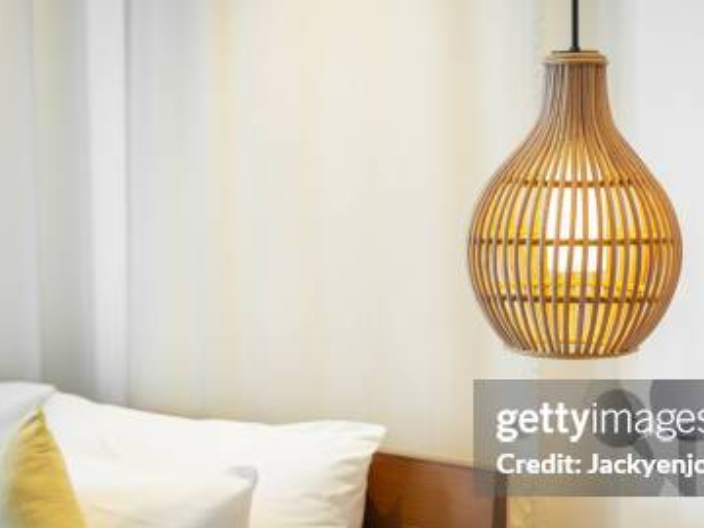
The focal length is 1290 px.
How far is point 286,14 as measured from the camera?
2560 mm

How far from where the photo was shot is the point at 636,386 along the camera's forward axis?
7.40ft

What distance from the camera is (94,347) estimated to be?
118 inches

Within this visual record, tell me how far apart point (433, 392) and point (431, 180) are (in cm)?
39

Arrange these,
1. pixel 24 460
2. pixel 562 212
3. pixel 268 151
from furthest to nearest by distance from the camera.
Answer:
pixel 268 151 > pixel 24 460 > pixel 562 212

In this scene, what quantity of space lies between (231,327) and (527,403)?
700mm

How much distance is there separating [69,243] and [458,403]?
3.63ft

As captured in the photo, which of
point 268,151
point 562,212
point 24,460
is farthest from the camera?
point 268,151

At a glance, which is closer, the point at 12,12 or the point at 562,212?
the point at 562,212

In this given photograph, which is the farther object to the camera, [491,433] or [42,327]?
[42,327]

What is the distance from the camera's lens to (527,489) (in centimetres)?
229

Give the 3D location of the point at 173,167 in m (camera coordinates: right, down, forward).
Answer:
(-0.38, -0.21, 2.76)

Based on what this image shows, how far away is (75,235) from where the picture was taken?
3.00m

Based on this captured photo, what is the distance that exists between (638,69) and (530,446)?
2.26 feet

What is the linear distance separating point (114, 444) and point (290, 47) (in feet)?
2.82

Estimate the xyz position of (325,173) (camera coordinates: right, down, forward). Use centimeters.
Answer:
(-5, -18, 252)

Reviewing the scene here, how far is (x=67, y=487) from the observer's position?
214 cm

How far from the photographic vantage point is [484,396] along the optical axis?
233 centimetres

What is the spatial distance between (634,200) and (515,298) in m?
0.21

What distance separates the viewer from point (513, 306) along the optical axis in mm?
1765

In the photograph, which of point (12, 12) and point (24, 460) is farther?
point (12, 12)

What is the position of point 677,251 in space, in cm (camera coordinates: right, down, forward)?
(45, -2, 176)

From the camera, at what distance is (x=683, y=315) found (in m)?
2.19
